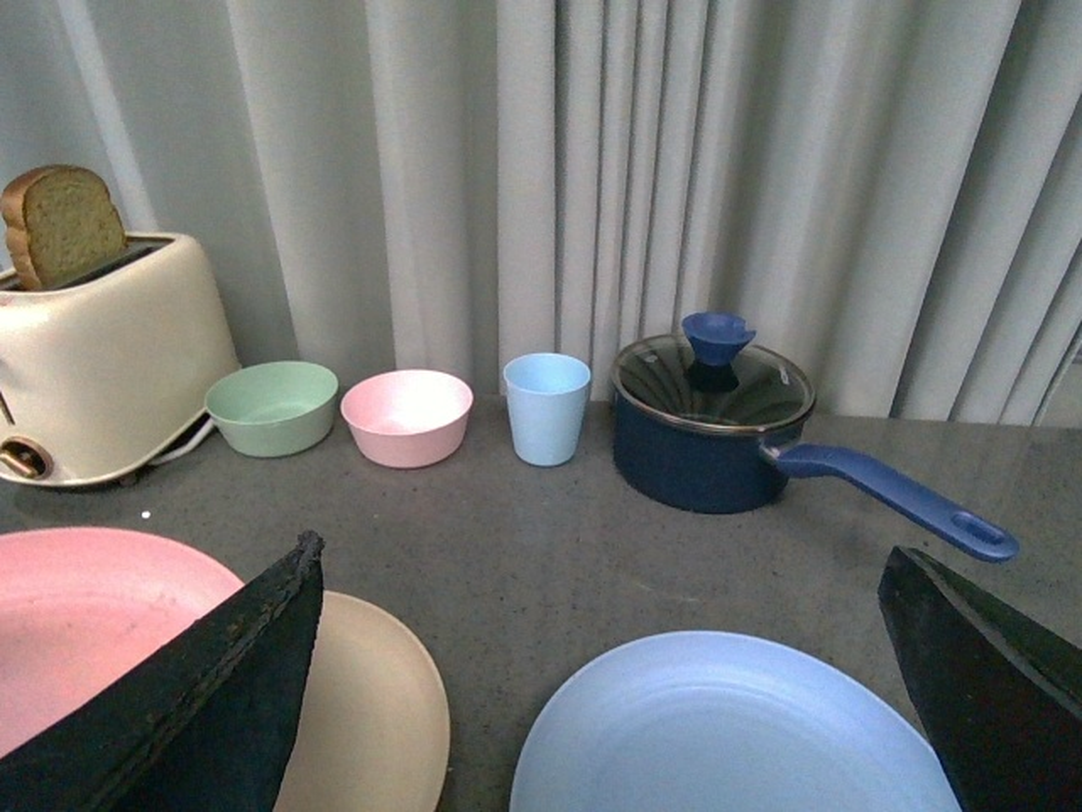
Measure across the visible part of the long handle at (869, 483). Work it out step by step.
Physical size ≈ 16.0 cm
Opposite edges: (788, 448), (1017, 548)
Size in the image = √((1017 - 788)² + (548 - 448)²) = 250 px
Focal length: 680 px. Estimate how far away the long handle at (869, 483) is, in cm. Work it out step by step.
Depth = focal length × physical size / size in the image = 680 × 16.0 / 250 = 43.5 cm
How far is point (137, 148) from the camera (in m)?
0.592
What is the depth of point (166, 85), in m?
0.588
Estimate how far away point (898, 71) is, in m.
0.539
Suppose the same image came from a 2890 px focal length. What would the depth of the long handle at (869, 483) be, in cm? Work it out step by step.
Depth = focal length × physical size / size in the image = 2890 × 16.0 / 250 = 185.0 cm
